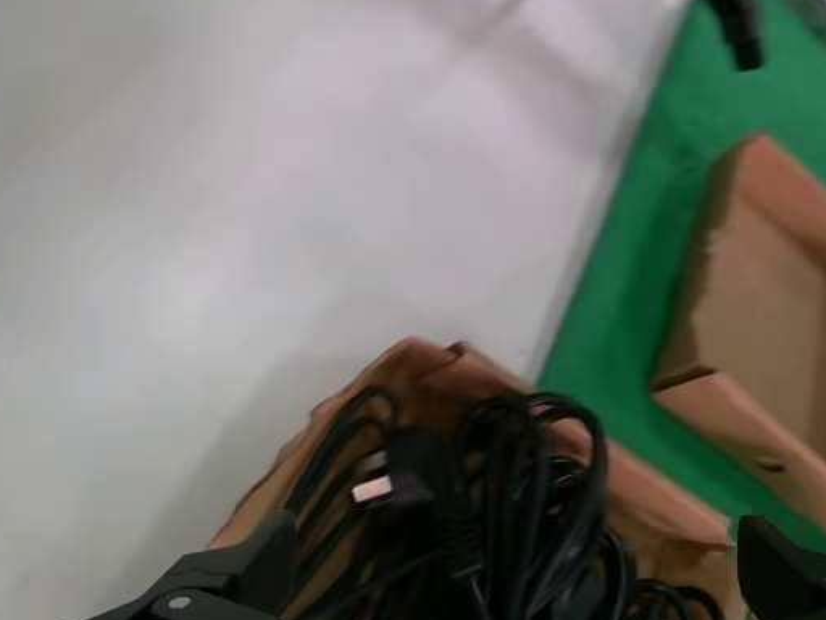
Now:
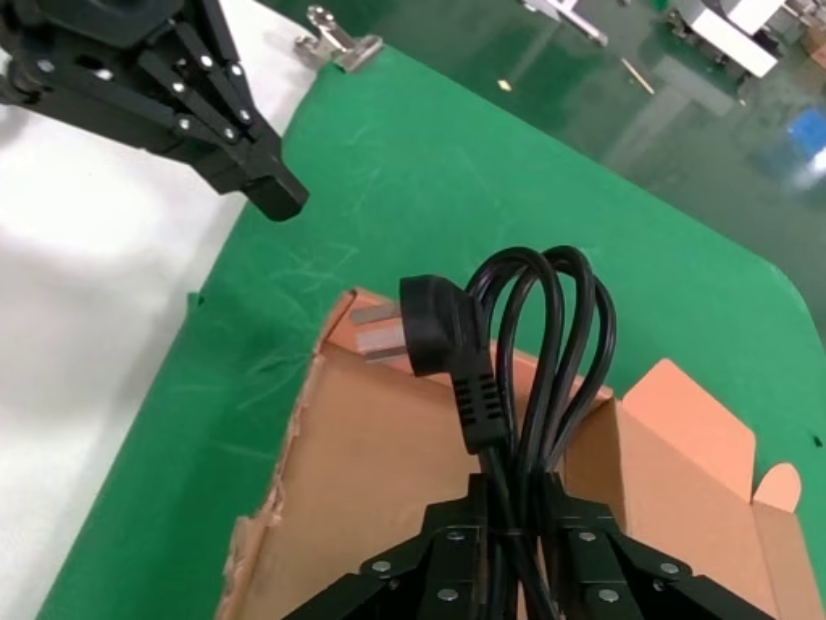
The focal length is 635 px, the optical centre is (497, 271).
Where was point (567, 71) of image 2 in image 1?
hidden
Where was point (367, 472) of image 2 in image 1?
[736, 251]
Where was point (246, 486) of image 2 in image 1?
[680, 228]
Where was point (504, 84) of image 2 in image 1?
hidden
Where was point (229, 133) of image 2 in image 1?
[753, 2]
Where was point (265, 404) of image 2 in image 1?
[686, 188]
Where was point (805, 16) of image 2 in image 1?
out of view
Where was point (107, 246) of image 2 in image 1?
[592, 63]
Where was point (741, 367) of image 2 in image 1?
out of view
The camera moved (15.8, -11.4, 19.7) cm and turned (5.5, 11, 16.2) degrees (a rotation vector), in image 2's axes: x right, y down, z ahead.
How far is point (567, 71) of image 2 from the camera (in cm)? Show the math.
Match in image 1: hidden, so can't triangulate
Depth by eye ≈ 321.9 cm
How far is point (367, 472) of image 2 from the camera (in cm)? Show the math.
Match in image 1: (736, 251)
Lens distortion: small
Corrected for the turn = (736, 251) rotated by (-5.5, -11, -16.2) degrees = (600, 265)
Disparity in x = 600 − 367 = 233 px
Pixels from centre = 600 − 497 = 103 px
Depth = (focal length × move right − pixels from centre × move ahead) ÷ disparity = (635 × 15.8 − 103 × 19.7) ÷ 233 = (10033 − 2029.1) ÷ 233 = 8003.9 ÷ 233 = 34.4 cm
